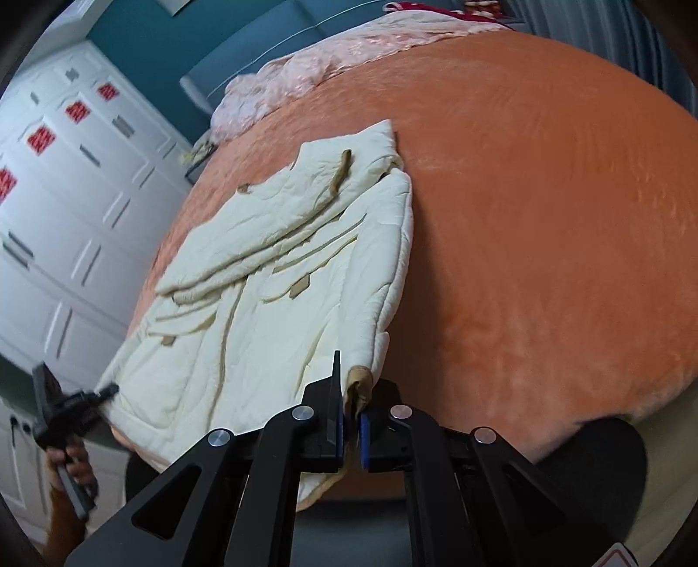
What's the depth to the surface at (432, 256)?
Around 26.2 cm
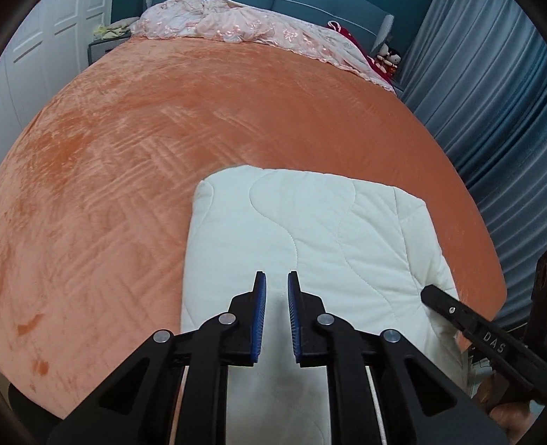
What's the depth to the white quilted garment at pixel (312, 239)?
Around 17.3 cm
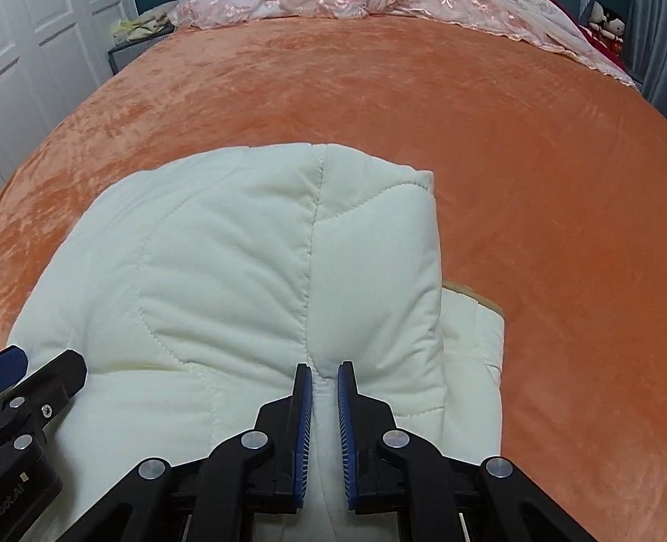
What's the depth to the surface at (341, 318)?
Around 11.7 cm
